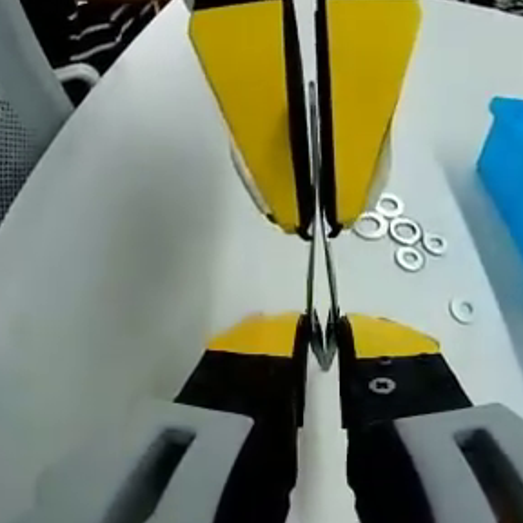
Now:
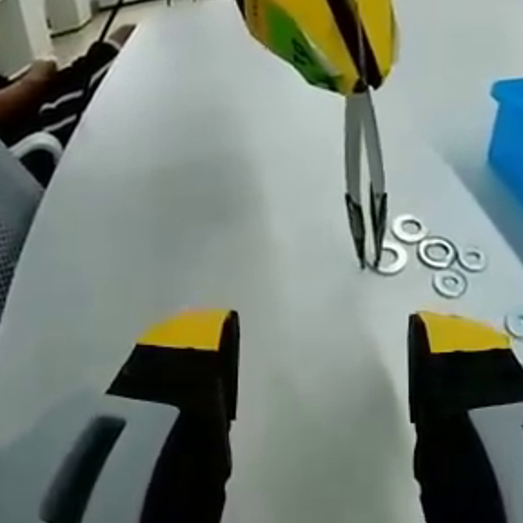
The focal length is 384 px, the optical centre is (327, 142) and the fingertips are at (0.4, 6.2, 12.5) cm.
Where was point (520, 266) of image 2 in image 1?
[478, 262]
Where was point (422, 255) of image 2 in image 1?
[392, 230]
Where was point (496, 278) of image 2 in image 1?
[452, 265]
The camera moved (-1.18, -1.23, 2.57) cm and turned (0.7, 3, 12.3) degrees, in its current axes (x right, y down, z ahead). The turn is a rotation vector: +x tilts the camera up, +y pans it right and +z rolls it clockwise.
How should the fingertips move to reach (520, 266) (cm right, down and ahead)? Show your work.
Same point in image 1: (478, 262)
Lens distortion: too large to triangulate
Depth ≈ 16.5 cm
Right of the camera ≈ 9.5 cm
Down from the camera ≈ 6.1 cm
From the fingertips = (right, down, depth) − fingertips = (9.5, 6.1, 16.5) − (0.4, 6.2, 12.5) = (9.1, -0.1, 4.0) cm
If I closed now, would that point be between the fingertips? no
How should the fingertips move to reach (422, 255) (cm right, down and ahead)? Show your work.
Same point in image 1: (392, 230)
Lens distortion: too large to triangulate
Depth ≈ 17.5 cm
Right of the camera ≈ 4.6 cm
Down from the camera ≈ 5.4 cm
From the fingertips = (right, down, depth) − fingertips = (4.6, 5.4, 17.5) − (0.4, 6.2, 12.5) = (4.2, -0.8, 5.0) cm
If I closed now, would that point be between the fingertips? no
